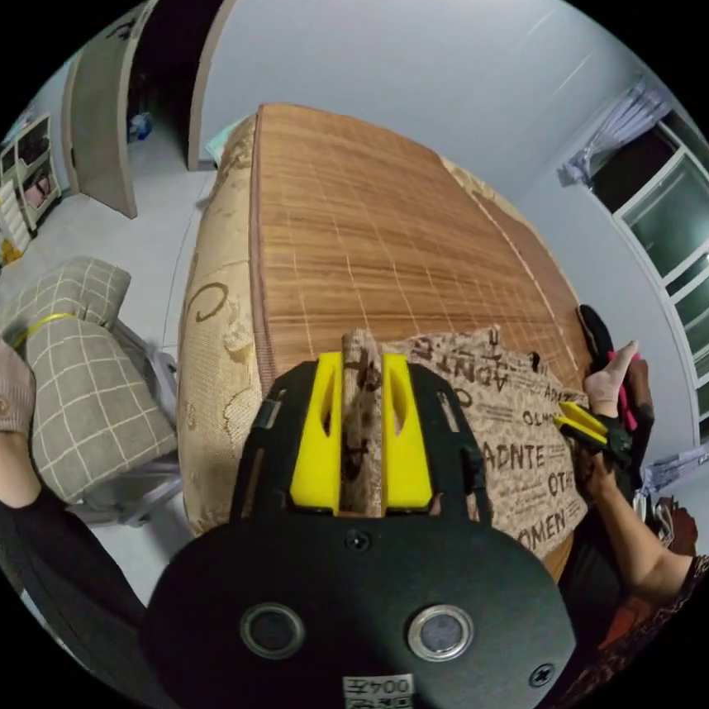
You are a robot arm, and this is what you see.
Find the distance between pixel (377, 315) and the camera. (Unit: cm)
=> From where the picture was taken, pixel (377, 315) is about 32.3 cm away.
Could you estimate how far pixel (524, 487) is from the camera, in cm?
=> Looking through the camera, pixel (524, 487) is about 27.8 cm away.
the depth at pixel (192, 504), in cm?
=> The depth of pixel (192, 504) is 19.9 cm.
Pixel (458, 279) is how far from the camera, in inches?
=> In camera coordinates, pixel (458, 279) has a depth of 18.2 in.
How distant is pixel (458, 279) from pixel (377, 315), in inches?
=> Measured in 3D, the distance from pixel (377, 315) to pixel (458, 279) is 10.2 in.
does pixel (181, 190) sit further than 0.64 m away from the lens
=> Yes.
